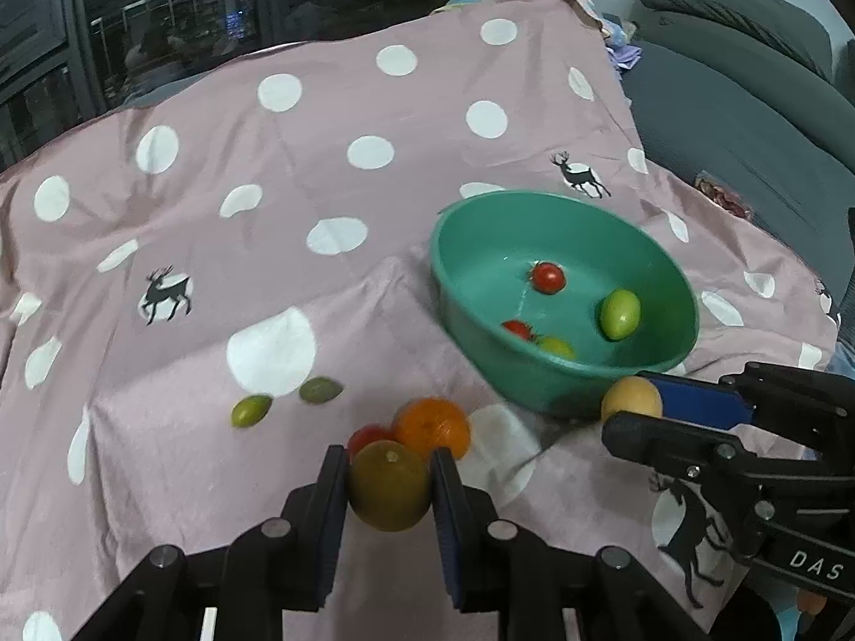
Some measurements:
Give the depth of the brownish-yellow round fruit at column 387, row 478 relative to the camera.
The camera is 10.3 cm from the brownish-yellow round fruit at column 387, row 478.
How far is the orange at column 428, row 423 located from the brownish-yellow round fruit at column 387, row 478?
It comes to 11.2 cm.
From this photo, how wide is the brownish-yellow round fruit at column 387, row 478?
Maybe 2.3 cm.
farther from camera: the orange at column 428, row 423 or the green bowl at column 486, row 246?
The green bowl, by depth.
